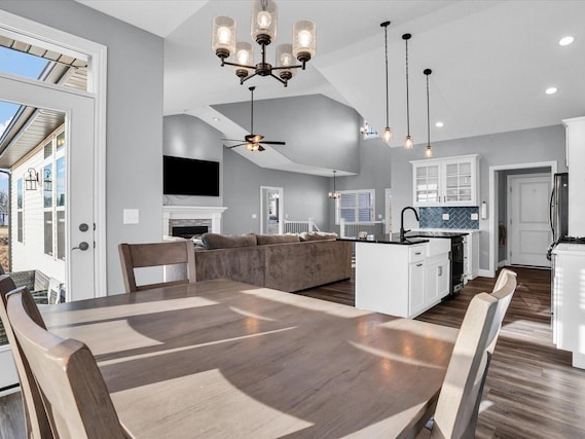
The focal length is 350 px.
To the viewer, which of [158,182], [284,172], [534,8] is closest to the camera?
[158,182]

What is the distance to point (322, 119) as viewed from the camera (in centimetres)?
1045

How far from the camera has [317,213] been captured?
12029 millimetres

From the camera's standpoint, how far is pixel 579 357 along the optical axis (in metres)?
2.70

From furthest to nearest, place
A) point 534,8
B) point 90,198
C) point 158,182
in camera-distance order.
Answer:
point 534,8 → point 158,182 → point 90,198

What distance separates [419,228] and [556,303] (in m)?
4.74

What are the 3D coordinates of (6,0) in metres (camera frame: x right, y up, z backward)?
(-1.88, 1.44, -2.24)

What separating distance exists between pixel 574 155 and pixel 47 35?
4940mm

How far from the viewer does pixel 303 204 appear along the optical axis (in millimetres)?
11586

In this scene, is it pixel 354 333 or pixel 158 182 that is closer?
pixel 354 333

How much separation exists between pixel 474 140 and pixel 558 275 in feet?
16.3

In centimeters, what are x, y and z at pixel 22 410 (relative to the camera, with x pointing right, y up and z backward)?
(-158, -112, -199)

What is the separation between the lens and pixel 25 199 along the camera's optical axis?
7.68 ft

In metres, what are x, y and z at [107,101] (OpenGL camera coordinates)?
(-1.46, 0.93, -2.70)

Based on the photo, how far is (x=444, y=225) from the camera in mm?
7352

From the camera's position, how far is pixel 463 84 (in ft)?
18.3

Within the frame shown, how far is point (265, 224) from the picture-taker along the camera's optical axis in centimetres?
1054

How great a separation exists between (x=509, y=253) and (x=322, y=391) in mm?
8864

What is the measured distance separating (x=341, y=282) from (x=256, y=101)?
16.9ft

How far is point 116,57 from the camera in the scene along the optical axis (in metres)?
2.78

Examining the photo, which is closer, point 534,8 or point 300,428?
point 300,428

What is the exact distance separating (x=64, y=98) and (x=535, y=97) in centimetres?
639

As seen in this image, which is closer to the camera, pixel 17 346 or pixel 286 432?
pixel 286 432
